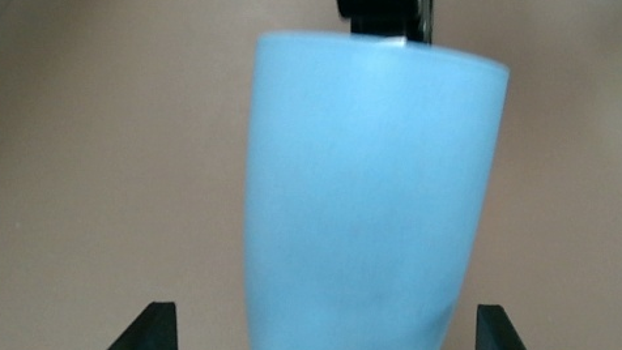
Is the cup at column 371, row 246 positioned to the left or right of the gripper in this frame? Answer in JSON.
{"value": "right"}
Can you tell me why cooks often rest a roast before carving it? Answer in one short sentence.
Resting helps the meat hold on to more of its juices when it's cut.
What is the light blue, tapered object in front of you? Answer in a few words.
A light blue cup
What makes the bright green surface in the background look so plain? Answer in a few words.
It's beige-brown, not green.
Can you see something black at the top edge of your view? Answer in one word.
Yes
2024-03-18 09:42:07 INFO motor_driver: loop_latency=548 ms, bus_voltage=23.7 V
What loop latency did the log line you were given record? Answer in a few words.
548 ms
